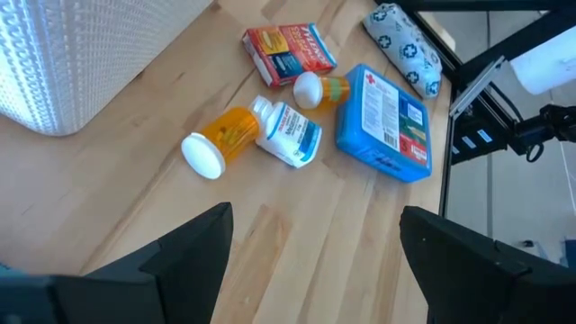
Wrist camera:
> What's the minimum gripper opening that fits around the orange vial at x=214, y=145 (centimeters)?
Roughly 3.9 cm
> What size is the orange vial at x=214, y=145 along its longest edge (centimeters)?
Roughly 8.2 cm
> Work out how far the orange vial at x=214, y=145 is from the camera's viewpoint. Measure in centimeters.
Roughly 26.6 cm
